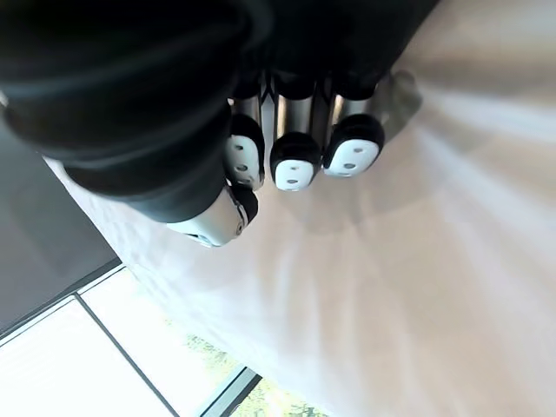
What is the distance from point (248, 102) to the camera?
90mm

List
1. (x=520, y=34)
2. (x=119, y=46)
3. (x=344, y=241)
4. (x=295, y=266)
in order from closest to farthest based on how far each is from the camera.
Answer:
1. (x=119, y=46)
2. (x=520, y=34)
3. (x=344, y=241)
4. (x=295, y=266)

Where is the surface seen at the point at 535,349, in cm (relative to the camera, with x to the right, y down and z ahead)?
(11.4, 5.7, 11.0)

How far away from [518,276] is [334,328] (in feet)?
0.42

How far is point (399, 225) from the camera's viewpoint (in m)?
0.12

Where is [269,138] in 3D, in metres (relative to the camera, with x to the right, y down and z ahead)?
(-0.001, -0.038, 0.125)

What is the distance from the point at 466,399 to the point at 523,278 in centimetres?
9.7

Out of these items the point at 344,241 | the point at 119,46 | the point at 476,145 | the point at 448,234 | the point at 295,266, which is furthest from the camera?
the point at 295,266

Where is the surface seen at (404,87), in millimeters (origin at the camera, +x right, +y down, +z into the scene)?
(47, -46, 92)

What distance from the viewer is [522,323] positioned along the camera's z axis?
10.8 cm

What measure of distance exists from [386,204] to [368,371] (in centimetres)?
14.7

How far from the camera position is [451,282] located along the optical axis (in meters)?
0.12

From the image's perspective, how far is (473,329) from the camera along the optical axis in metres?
0.12

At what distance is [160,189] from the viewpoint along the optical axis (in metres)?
0.06

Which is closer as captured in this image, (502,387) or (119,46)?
(119,46)

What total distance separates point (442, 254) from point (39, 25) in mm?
141

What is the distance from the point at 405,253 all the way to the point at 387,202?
0.03 metres

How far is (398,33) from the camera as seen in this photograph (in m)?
0.07

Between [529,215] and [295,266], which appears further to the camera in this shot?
[295,266]

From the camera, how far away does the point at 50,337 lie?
159.6 centimetres

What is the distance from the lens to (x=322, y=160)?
108 millimetres

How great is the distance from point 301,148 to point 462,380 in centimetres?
15.9

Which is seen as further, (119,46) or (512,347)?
(512,347)
